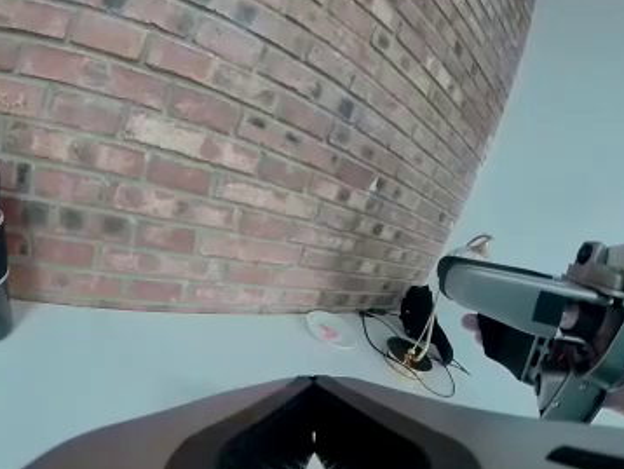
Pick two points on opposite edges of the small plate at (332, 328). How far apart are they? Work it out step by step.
Real size ≈ 14.5 cm
Edges: (307, 317), (354, 341)
Size in the image = √((354 - 307)² + (341 - 317)²) = 53 px
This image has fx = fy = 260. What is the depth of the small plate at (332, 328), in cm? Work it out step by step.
Depth = focal length × real size / size in the image = 260 × 14.5 / 53 = 71.1 cm
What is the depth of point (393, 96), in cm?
56.1
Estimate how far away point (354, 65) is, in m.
0.477
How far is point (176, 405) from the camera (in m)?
0.337
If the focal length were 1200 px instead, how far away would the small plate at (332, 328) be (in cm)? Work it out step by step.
Depth = focal length × real size / size in the image = 1200 × 14.5 / 53 = 328.3 cm
